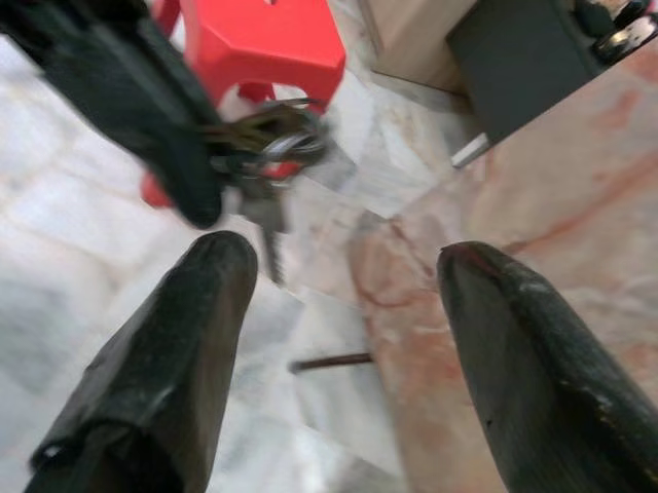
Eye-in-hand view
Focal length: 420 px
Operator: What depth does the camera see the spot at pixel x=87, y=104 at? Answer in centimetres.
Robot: 11.5 centimetres
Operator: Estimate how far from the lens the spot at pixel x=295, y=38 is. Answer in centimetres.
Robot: 67.7 centimetres
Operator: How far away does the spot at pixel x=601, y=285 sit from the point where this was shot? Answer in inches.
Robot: 17.2 inches
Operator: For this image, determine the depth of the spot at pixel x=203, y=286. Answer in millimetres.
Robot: 70 millimetres
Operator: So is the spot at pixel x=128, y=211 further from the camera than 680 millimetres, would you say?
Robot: yes
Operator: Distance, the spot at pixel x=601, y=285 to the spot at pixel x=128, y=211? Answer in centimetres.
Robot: 83.2 centimetres
